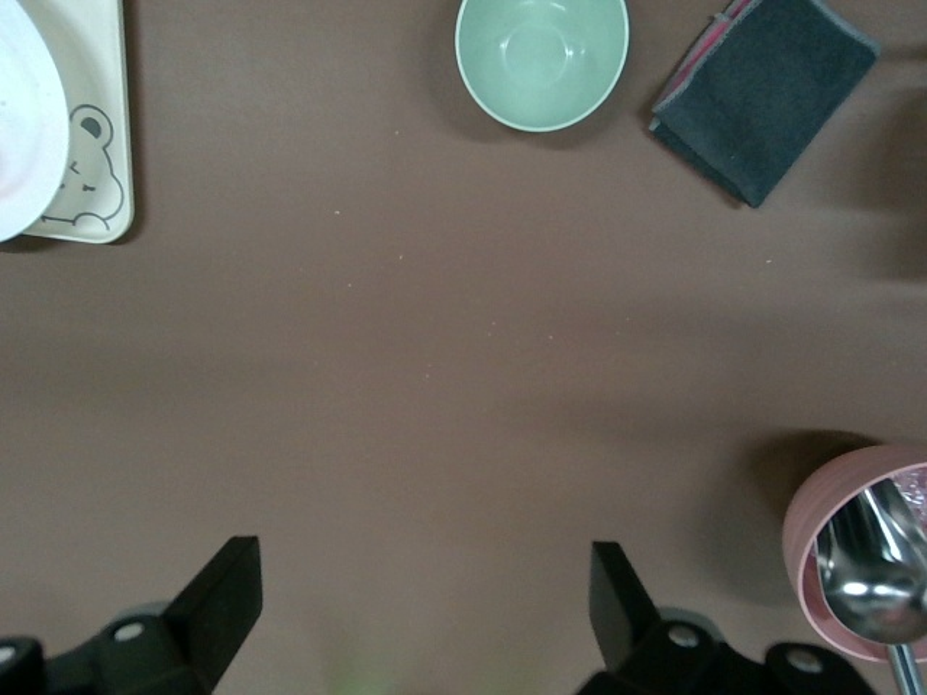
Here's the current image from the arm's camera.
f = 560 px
How far do the arm's fingertips sit from the pink bowl at column 845, row 477? [inches]

17.5

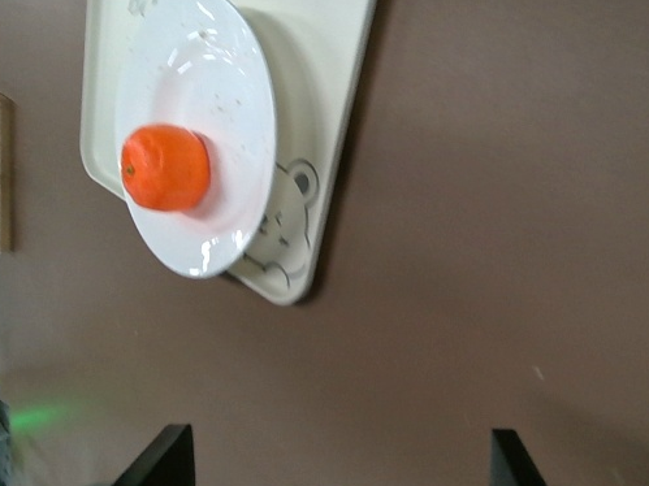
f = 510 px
How far do the arm's fingertips sit from the plate at column 195, row 72? [inches]

14.2

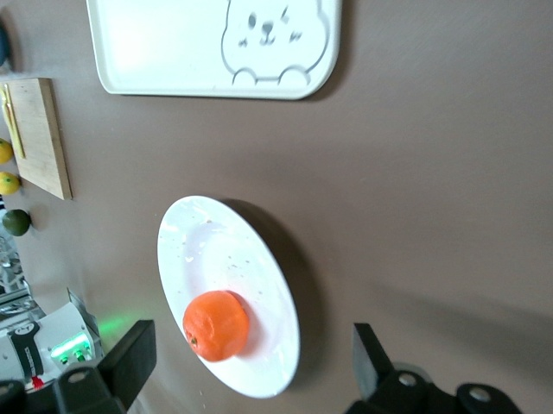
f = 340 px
How far do the arm's fingertips sit from the plate at column 210, row 250? [inches]

9.2

